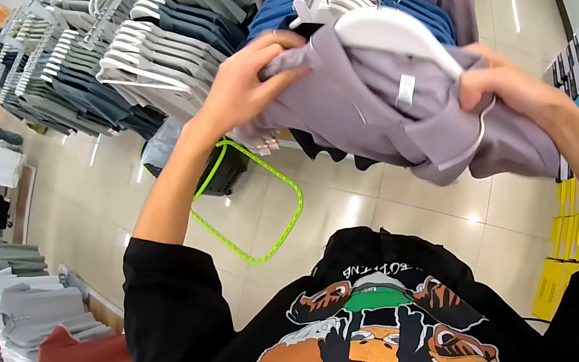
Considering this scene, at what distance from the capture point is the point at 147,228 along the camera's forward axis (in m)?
0.333

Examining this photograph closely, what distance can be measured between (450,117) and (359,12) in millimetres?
113

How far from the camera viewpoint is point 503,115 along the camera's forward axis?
20.8 cm

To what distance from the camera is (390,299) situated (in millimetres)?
311

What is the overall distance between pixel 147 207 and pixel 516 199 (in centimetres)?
167.3

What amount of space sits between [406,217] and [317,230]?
46.8 centimetres

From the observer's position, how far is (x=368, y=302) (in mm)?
317

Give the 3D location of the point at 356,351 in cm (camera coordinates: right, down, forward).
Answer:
(5.9, 15.4, 22.5)

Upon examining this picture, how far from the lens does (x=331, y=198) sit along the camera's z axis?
1.518 meters

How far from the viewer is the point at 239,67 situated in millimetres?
312

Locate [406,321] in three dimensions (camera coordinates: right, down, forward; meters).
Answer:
(0.122, 0.147, 0.261)

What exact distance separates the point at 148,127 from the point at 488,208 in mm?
1726

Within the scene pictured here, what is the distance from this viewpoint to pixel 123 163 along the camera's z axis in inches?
80.72

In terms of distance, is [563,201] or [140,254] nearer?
[140,254]

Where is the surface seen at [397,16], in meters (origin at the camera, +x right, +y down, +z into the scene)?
(0.081, -0.132, 0.190)

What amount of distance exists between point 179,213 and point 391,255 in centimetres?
33.9

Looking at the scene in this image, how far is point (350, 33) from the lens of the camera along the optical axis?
0.224m

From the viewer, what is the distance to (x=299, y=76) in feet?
1.053

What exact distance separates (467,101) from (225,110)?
252 mm

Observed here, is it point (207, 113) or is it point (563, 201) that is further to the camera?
point (563, 201)
